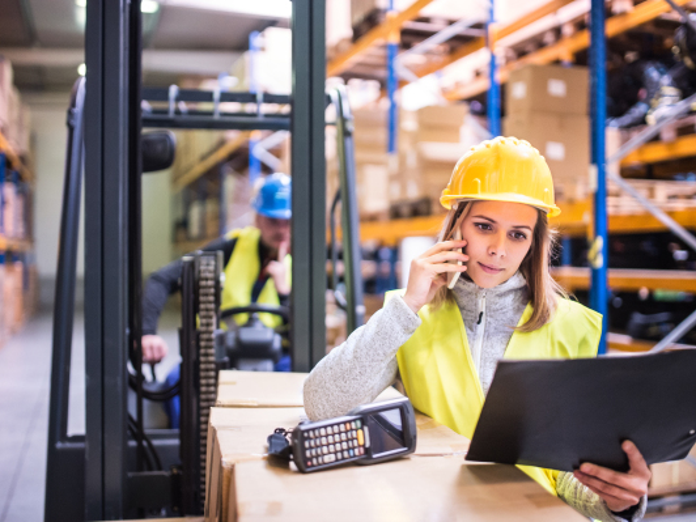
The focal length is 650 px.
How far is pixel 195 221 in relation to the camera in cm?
1494

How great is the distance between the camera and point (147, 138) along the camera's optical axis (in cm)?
232

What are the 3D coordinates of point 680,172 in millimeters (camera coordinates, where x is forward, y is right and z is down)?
(5360, 2783, -744)

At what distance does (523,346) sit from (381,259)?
9074 millimetres

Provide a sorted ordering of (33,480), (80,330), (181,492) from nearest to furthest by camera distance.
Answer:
(181,492) < (33,480) < (80,330)

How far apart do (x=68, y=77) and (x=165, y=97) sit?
47.3 feet

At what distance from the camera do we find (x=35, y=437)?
5.07 meters

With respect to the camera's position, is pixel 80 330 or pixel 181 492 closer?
pixel 181 492

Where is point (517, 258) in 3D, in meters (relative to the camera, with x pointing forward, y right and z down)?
(1.70, 0.45, -0.01)

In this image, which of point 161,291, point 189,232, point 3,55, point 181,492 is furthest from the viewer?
point 189,232

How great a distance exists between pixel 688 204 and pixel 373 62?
4121 mm

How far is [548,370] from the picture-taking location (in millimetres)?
1066

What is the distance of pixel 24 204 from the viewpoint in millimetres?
12434

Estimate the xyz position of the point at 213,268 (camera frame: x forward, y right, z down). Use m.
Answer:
(2.13, -0.44, 0.03)

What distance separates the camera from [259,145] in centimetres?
956

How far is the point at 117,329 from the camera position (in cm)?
183

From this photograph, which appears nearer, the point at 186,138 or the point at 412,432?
the point at 412,432

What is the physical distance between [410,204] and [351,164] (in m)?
3.40

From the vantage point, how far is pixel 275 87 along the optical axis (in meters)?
8.62

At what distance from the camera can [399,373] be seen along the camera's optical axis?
1844mm

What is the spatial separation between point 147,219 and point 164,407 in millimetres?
15786

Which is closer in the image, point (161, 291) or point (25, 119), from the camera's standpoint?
point (161, 291)

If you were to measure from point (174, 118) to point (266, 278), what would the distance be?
3.48 feet
